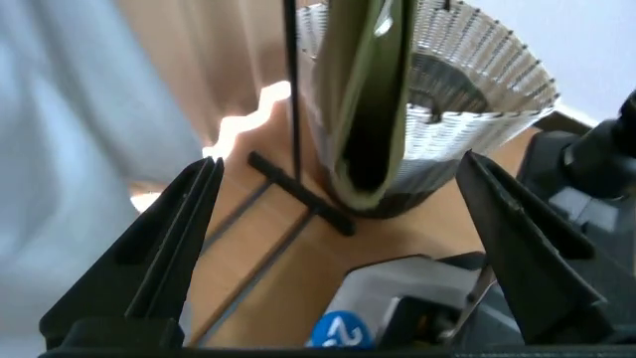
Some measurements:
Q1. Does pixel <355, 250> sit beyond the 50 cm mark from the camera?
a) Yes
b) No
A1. a

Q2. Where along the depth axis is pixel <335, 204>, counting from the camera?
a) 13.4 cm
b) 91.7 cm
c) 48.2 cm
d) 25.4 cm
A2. b

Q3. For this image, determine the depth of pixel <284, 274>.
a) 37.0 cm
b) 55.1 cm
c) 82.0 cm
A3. c

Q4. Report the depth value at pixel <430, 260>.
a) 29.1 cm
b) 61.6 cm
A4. b

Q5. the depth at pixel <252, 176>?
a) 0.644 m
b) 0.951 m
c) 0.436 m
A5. b

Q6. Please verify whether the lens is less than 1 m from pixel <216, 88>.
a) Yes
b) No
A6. a

